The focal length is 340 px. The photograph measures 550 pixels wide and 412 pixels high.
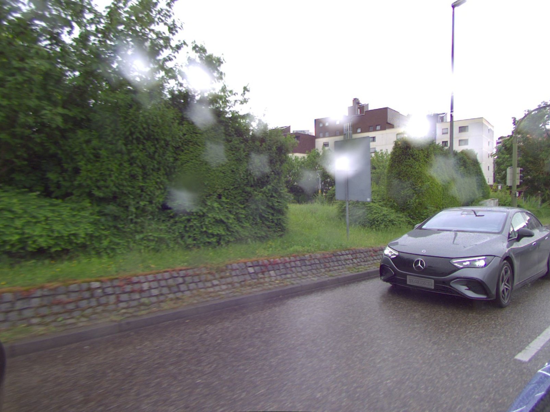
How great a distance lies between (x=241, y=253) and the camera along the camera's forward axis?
653 centimetres

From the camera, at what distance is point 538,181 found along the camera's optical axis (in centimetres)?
3148

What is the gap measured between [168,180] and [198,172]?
0.63 metres

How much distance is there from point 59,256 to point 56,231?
46 cm

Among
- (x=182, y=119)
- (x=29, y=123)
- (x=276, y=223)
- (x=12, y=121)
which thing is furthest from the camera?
(x=276, y=223)

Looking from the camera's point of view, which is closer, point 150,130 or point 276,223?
point 150,130

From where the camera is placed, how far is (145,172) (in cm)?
664

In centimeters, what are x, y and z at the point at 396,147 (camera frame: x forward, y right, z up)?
(1258, 448, 210)

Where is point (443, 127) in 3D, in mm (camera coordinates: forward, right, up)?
(75193, 37276, 16785)

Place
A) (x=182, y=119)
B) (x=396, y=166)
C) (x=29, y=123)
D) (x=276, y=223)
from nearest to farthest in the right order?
1. (x=29, y=123)
2. (x=182, y=119)
3. (x=276, y=223)
4. (x=396, y=166)

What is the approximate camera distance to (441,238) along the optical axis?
564cm

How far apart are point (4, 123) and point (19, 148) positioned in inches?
46.8

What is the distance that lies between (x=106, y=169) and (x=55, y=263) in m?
1.73

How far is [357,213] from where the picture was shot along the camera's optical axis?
12.4 metres

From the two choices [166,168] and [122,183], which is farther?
[166,168]

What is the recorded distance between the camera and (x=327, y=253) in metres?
7.33

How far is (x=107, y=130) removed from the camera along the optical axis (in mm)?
5935

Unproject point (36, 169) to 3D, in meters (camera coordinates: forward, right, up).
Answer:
(6.33, -4.42, 0.65)

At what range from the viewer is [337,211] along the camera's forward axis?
13.5m

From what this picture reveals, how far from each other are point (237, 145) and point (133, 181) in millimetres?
2638

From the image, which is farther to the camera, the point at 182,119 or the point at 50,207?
the point at 182,119

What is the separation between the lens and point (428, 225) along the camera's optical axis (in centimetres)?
680

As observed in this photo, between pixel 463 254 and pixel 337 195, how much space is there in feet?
15.8
